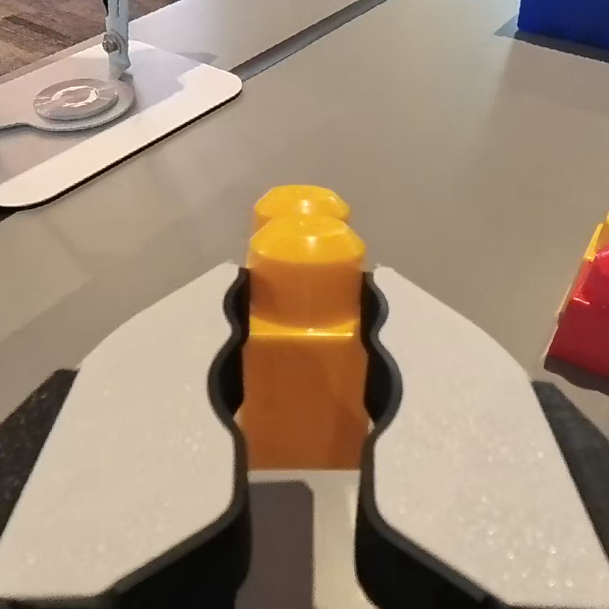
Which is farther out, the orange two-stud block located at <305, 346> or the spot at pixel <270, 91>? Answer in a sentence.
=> When the orange two-stud block located at <305, 346> and the spot at pixel <270, 91> are compared by camera distance, the farther is the spot at pixel <270, 91>.
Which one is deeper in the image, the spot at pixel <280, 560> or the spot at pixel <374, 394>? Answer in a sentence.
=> Of the two, the spot at pixel <374, 394> and the spot at pixel <280, 560>, the farther is the spot at pixel <280, 560>.
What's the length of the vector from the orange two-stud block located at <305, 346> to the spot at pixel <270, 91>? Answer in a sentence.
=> The segment joining the orange two-stud block located at <305, 346> and the spot at pixel <270, 91> has a length of 39.9 cm.
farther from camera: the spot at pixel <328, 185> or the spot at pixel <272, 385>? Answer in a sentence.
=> Of the spot at pixel <328, 185> and the spot at pixel <272, 385>, the one with the larger depth is the spot at pixel <328, 185>.
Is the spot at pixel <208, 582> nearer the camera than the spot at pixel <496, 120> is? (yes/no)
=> yes
